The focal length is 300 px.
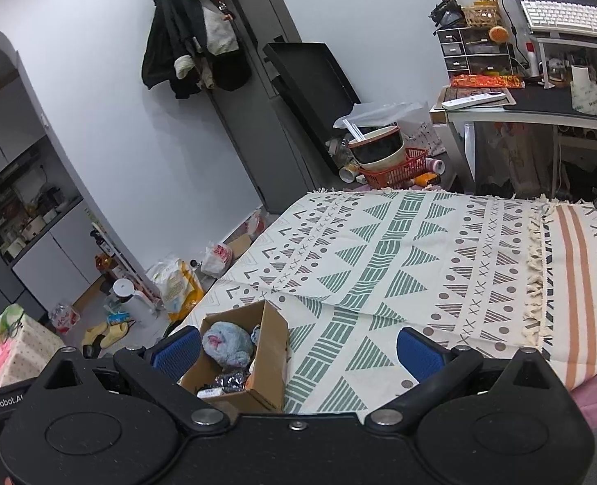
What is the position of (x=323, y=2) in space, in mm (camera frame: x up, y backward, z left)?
(969, -946, -99)

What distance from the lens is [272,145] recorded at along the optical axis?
1686 mm

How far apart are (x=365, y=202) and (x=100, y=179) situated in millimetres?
1274

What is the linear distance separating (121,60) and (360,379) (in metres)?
1.74

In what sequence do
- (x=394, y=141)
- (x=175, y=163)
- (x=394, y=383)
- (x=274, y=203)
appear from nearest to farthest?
1. (x=394, y=383)
2. (x=394, y=141)
3. (x=175, y=163)
4. (x=274, y=203)

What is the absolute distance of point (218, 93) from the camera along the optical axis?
1.63 m

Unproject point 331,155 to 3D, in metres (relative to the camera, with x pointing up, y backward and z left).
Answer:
(0.307, -1.050, -0.116)

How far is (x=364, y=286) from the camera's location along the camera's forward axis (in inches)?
23.28

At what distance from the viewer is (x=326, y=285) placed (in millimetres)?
651

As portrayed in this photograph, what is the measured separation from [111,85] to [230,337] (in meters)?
1.46

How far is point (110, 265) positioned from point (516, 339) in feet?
7.26

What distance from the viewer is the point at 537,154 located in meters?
0.72

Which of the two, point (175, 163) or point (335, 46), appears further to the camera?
point (175, 163)

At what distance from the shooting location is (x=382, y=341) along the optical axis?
47.3 centimetres

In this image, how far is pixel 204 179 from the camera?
1738 mm

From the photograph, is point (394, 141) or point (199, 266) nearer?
point (394, 141)

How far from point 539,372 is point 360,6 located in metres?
1.25

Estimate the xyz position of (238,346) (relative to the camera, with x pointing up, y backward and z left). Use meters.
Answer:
(-0.190, -0.530, 0.110)

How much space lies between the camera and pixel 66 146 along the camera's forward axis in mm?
1116

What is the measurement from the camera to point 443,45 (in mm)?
718

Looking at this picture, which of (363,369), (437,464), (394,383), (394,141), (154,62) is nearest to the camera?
(437,464)

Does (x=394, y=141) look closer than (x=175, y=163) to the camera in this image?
Yes

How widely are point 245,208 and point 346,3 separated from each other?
139.0 cm
